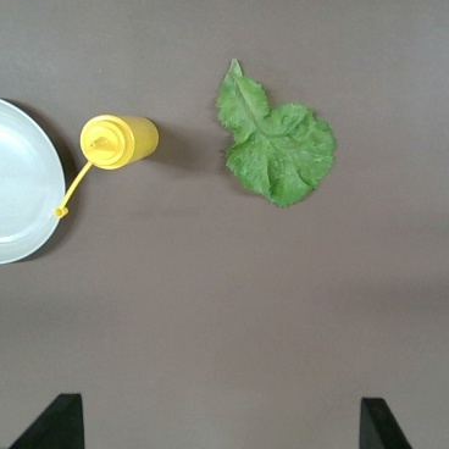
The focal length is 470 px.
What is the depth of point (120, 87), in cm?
53.8
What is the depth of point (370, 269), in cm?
58.5
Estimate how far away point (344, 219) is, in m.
0.571
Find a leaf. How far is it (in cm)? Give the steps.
Pixel: (282, 154)
Edge pixels: (218, 109), (321, 178)
Size in pixels = √((321 − 218)² + (178 − 109)²) = 124 px
Real size ≈ 14.3 cm
Distance = focal length × real size / size in pixels = 470 × 14.3 / 124 = 54.2 cm
